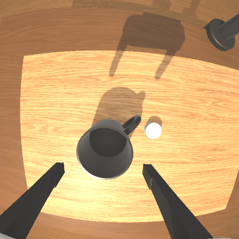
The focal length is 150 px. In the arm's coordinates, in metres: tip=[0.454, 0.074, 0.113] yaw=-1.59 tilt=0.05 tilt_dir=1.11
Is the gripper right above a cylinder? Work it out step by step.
Cylinder: at (152, 130)
Where the gripper would land: (110, 134)
Gap right in the picture ≈ 0.086 m
Gap up in the picture ≈ 0.012 m
Picture right, in the arm's axes = (cos(yaw), sin(yaw)) = (cos(-1.59), sin(-1.59)) = (-0.019, -1.000)
Picture up, in the arm's axes = (-sin(yaw), cos(yaw)) = (1.000, -0.019)
Move = gap right × picture right + gap up × picture up = 0.086 × (-0.019, -1.000) + 0.012 × (1.000, -0.019) = (0.010, -0.086) m
Target = tip + move = (0.454, 0.074) + (0.010, -0.086) = (0.464, -0.012) m
Length of the move = √(0.010² + (-0.086)²) = 0.087 m
Lined up (within 0.02 m)? 0.087 ≥ 0.02, so no
